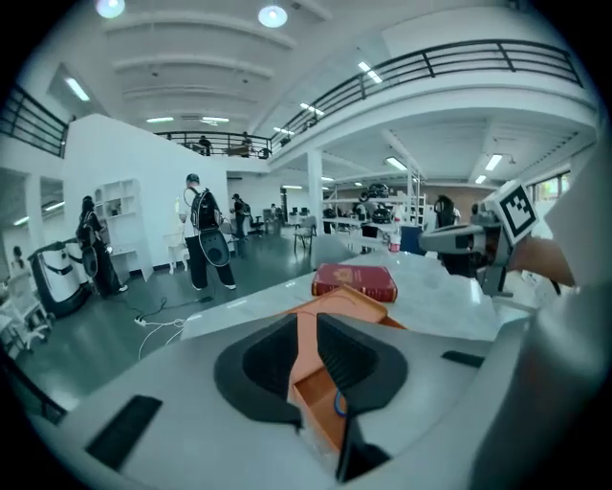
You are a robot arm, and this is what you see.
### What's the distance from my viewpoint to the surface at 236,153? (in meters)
4.357 m

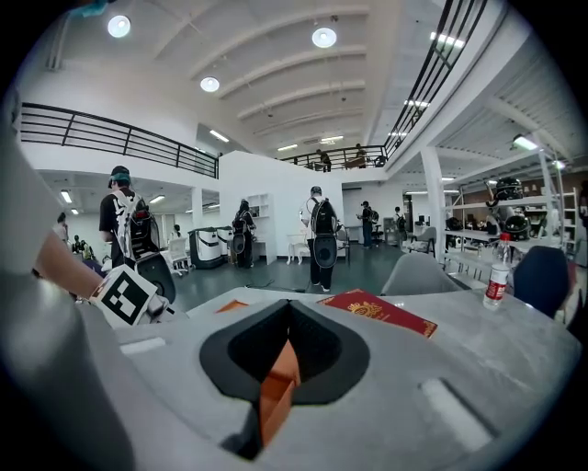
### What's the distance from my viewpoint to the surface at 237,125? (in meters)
5.423 m

